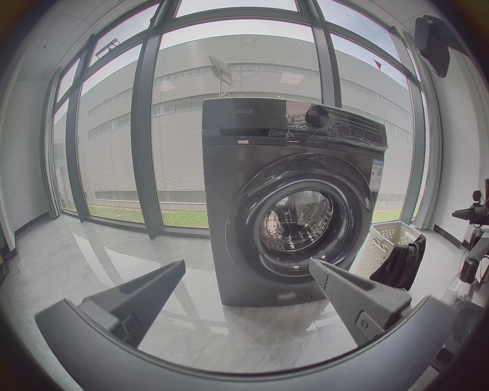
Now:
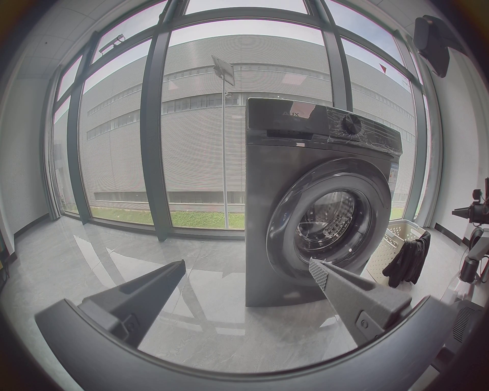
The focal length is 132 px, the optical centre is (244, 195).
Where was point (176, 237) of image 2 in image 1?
[166, 235]
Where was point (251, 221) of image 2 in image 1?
[212, 220]
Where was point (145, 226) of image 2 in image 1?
[139, 224]
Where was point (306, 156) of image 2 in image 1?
[267, 153]
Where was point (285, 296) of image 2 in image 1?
[260, 298]
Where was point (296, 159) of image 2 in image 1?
[256, 157]
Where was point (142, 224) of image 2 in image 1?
[136, 223]
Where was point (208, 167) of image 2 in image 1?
[196, 166]
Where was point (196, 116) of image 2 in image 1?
[184, 117]
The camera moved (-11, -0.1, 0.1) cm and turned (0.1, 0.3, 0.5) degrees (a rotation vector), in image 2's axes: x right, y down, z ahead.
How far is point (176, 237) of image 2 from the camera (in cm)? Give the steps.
Same point in image 1: (166, 235)
Lens distortion: too large to triangulate
Depth by eye ≈ 109.5 cm
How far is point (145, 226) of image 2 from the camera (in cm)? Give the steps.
Same point in image 1: (139, 224)
Lens distortion: too large to triangulate
Depth by eye ≈ 114.3 cm
